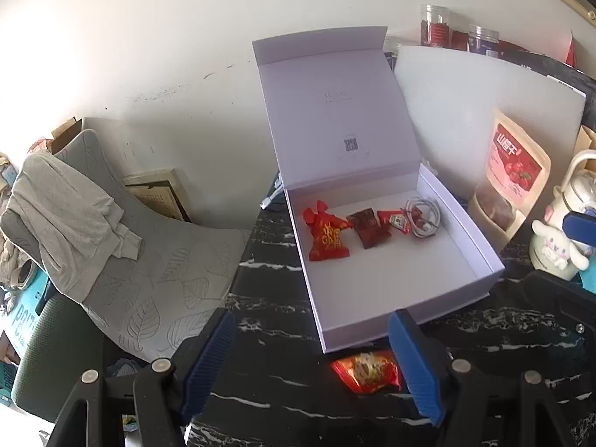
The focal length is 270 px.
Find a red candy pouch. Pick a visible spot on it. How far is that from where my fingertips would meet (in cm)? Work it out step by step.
Where the fingertips would meet: at (311, 306), depth ~ 13.1 cm
Red candy pouch: at (327, 236), depth ~ 34.4 cm
Forward = object depth - fingertip depth = 34.4 - 13.1 = 21.3 cm
Right of the fingertips ~ 1.9 cm
Down from the fingertips ~ -3.6 cm
Straight-line distance = sqrt(forward**2 + right**2 + down**2) = sqrt(21.3**2 + 1.9**2 + (-3.6)**2) = 21.7 cm
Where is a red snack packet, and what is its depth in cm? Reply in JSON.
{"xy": [368, 372], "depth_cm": 22.8}
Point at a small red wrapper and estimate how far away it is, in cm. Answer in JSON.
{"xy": [392, 221], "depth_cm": 36.1}
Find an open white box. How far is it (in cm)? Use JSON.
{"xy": [409, 288], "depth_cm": 31.4}
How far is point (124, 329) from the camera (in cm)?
58.2
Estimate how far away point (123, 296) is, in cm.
62.6
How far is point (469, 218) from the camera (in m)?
0.305
